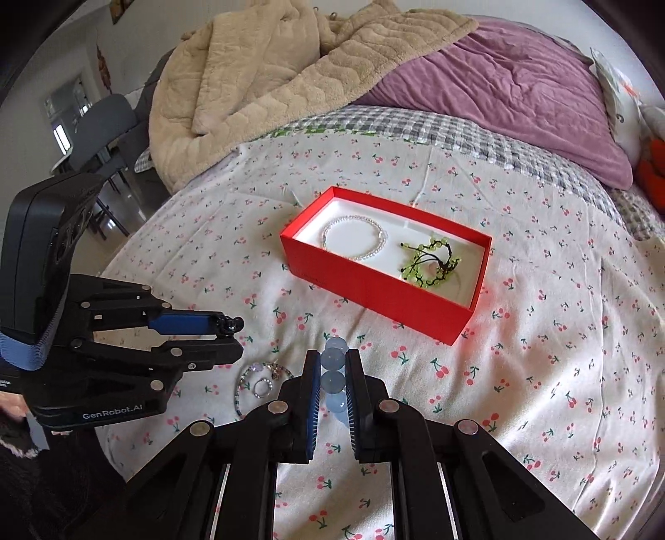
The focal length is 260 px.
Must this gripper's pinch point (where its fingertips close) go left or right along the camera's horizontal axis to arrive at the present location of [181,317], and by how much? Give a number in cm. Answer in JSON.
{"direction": "left", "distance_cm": 10.5}

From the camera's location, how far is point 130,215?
2.063 meters

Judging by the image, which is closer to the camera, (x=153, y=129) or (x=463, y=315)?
(x=463, y=315)

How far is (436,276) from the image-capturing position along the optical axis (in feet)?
0.676

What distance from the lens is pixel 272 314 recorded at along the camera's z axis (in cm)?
24.4

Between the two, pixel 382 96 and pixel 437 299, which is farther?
pixel 382 96

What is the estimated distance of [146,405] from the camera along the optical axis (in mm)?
84

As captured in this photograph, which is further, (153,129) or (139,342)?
(153,129)

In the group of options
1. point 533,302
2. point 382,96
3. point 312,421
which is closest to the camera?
point 312,421

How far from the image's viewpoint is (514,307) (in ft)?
0.680

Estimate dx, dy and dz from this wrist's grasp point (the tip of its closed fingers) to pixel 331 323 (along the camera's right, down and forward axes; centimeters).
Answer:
(-0.3, -0.8, 9.9)

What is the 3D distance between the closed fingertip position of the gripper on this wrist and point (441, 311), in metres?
0.095

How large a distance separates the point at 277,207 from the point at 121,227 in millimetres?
1336

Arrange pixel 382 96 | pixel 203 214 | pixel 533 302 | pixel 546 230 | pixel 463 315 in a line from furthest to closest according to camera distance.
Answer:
1. pixel 382 96
2. pixel 203 214
3. pixel 546 230
4. pixel 533 302
5. pixel 463 315

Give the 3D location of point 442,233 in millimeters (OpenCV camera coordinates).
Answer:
(105, -57, 226)

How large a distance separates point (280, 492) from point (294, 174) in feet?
1.307

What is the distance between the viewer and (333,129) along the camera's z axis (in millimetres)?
403

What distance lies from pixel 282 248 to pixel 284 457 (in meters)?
0.243

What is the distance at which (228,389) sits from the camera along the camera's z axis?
7.97 inches

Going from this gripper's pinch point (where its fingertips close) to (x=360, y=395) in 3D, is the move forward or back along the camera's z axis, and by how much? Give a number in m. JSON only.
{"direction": "back", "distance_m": 0.049}

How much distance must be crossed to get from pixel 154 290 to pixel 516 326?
43.1cm

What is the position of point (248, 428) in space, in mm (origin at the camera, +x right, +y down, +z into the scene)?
(-24, 39, 62)

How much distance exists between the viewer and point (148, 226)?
0.418 meters

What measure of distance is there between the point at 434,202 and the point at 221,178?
420 millimetres

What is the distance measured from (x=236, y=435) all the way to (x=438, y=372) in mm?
171

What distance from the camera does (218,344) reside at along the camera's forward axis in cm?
14.6

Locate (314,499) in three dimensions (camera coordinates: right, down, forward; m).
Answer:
(-0.014, 0.151, 0.141)
